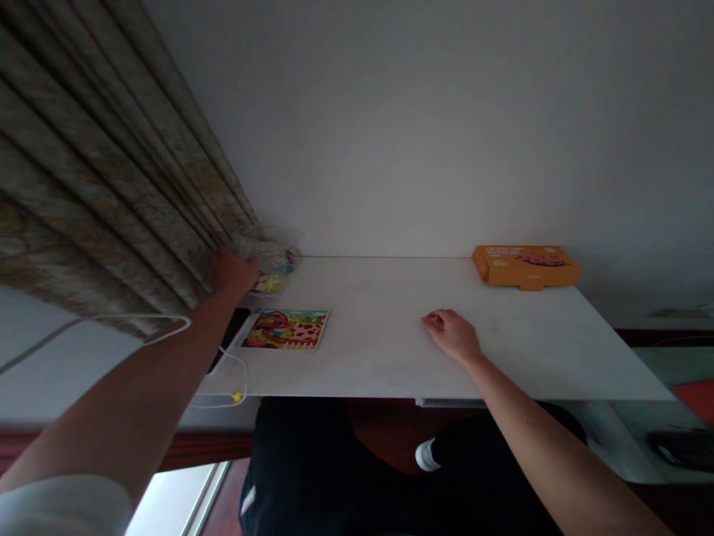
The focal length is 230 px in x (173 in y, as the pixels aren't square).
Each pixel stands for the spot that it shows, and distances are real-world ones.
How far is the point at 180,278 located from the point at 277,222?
0.896ft

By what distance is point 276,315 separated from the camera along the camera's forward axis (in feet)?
1.816

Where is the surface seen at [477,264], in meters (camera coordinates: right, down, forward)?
(0.338, -0.014, 0.615)

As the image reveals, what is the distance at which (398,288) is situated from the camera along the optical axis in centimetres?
59.2

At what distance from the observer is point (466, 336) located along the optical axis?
0.413 m

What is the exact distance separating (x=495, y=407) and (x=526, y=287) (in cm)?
38.3

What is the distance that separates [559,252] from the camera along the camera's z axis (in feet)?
1.819

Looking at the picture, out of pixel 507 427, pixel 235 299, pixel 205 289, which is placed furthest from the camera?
pixel 205 289

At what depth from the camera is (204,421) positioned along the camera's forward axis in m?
0.497

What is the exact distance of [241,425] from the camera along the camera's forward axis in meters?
0.528

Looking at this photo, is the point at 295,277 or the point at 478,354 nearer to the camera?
the point at 478,354

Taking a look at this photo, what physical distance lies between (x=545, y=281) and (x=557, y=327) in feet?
0.506

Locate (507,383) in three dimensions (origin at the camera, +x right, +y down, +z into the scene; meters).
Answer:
(0.226, 0.230, 0.321)

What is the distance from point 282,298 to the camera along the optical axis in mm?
601

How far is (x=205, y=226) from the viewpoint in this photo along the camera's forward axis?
1.798 feet

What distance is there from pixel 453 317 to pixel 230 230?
1.911 feet

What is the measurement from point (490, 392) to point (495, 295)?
30.5 cm

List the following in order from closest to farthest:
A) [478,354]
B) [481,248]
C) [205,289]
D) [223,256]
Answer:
[478,354], [223,256], [205,289], [481,248]

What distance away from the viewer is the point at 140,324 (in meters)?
0.428

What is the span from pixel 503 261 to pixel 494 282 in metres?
0.080

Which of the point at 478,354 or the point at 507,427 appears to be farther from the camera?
the point at 478,354

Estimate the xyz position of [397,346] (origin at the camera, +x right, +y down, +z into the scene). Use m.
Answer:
(0.083, 0.212, 0.461)
